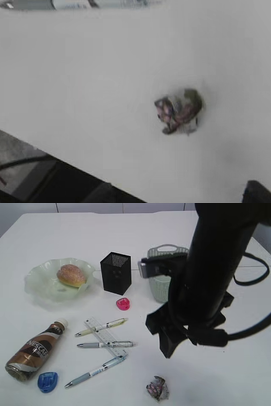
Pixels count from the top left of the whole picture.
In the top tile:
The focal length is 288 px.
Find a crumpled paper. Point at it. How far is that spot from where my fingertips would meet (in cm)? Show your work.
Where the fingertips would meet: pixel (176, 190), depth ≈ 12.1 cm
Crumpled paper: pixel (179, 112), depth ≈ 25.7 cm
Forward = object depth − fingertip depth = 25.7 − 12.1 = 13.6 cm
Right of the fingertips ≈ 0.2 cm
Down from the fingertips ≈ -4.1 cm
Distance = √(forward² + right² + down²) = √(13.6² + 0.2² + (-4.1)²) = 14.2 cm
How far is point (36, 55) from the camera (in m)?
0.286
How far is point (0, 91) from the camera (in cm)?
30.1
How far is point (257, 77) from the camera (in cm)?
26.3
